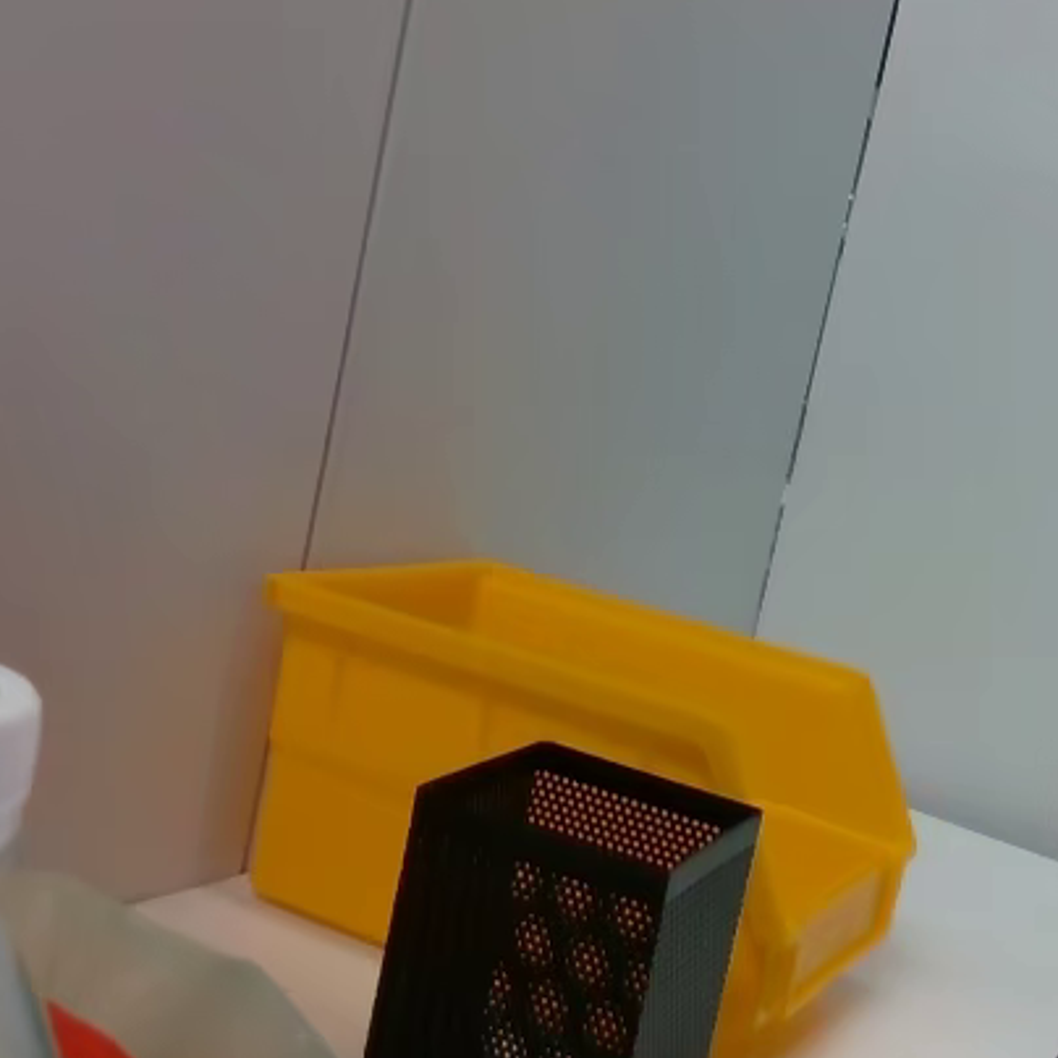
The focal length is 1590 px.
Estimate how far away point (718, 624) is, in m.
0.933
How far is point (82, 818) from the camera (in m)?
0.534
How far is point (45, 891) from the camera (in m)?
0.423
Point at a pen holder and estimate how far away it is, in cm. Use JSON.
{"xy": [572, 883], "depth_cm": 39.3}
